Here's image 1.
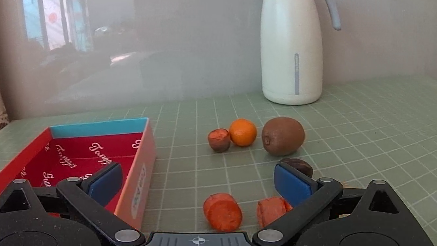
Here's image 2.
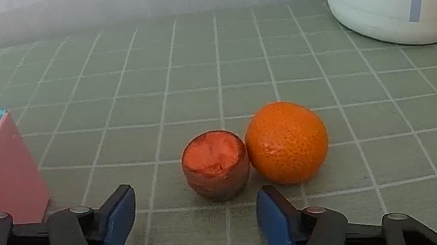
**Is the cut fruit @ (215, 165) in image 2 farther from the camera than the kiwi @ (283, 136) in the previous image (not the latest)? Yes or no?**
No

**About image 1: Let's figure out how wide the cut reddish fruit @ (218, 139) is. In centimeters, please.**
3.0

